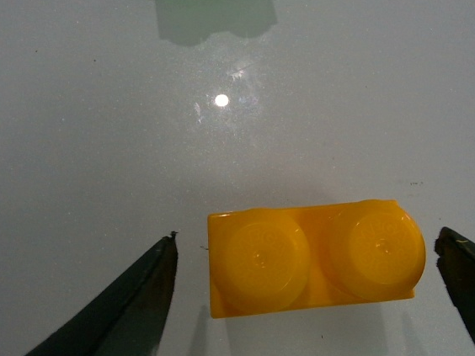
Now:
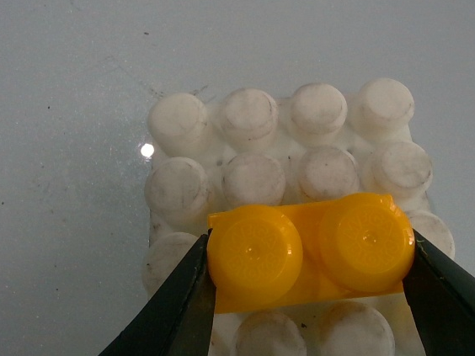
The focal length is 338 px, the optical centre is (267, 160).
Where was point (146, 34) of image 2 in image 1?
out of view
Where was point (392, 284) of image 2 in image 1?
on the gripper
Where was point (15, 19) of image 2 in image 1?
out of view
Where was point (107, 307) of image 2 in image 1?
out of view
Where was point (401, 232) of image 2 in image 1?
moved
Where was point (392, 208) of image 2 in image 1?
moved
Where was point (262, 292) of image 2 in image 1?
moved
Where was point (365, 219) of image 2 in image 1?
moved
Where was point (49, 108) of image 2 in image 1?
out of view
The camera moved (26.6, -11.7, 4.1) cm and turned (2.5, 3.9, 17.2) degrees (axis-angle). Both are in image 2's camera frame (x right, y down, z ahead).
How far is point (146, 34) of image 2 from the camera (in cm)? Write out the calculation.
In image 1: out of view, so can't triangulate
Depth ≈ 19.7 cm
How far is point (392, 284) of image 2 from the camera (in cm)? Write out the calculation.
In image 1: it moves with the camera, so can't triangulate
Depth ≈ 8.5 cm
